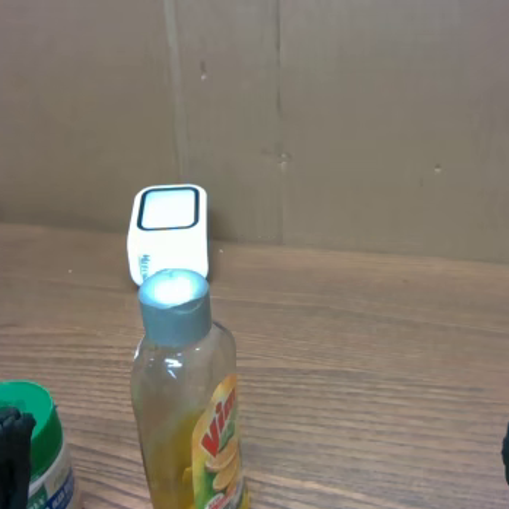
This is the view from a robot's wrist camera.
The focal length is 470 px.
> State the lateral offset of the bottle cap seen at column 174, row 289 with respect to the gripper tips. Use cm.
Left by 4.6 centimeters
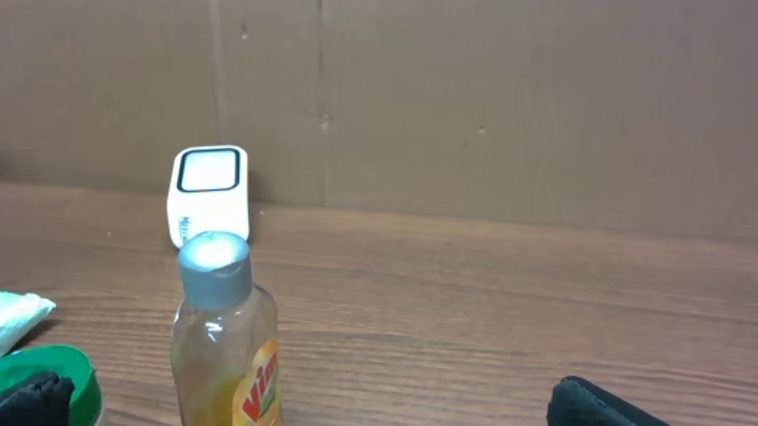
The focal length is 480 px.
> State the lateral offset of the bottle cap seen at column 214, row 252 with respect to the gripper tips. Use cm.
Left by 4.6 centimeters
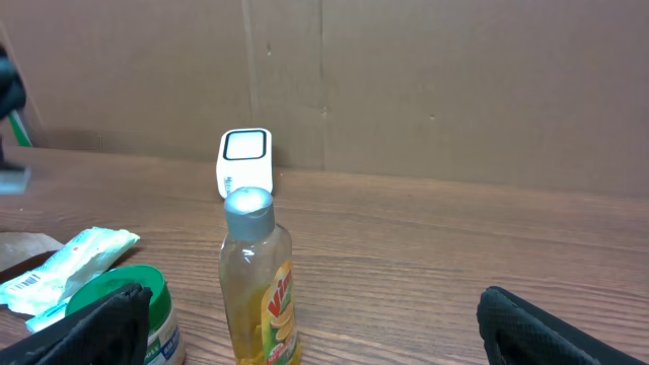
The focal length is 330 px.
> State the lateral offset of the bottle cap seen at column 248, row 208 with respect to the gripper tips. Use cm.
Left by 4.5 centimeters
